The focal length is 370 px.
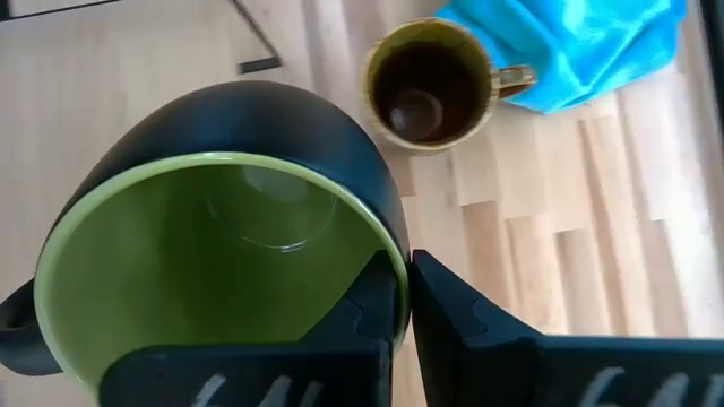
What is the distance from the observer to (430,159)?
1.281 ft

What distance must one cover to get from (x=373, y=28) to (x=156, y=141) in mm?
359

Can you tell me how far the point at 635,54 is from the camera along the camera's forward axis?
0.36 metres

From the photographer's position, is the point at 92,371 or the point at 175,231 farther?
the point at 175,231

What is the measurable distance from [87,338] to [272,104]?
83 millimetres

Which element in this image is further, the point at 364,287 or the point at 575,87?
the point at 575,87

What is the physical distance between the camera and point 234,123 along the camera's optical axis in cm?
8.8

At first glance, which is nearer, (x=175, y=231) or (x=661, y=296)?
(x=175, y=231)

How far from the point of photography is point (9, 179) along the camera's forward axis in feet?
0.85

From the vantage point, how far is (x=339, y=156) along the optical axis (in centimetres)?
9.3

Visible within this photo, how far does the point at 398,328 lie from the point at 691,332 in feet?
1.48

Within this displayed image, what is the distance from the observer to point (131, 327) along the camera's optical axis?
11.6 centimetres

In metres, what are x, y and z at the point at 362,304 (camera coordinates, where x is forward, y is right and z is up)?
(0.071, -0.001, -0.019)

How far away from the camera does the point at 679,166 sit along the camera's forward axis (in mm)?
381

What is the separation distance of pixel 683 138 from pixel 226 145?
473mm

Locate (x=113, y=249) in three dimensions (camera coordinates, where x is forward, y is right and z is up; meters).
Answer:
(0.112, -0.079, -0.014)

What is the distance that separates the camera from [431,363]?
7.6cm
